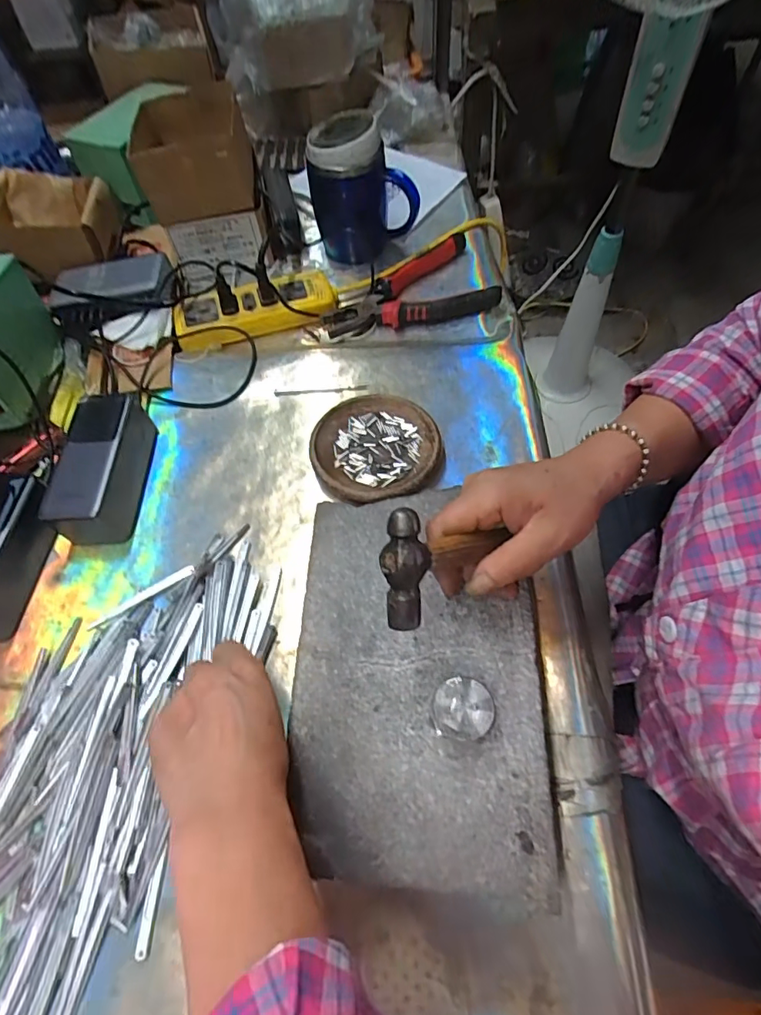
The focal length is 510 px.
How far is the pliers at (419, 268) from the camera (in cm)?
59.5
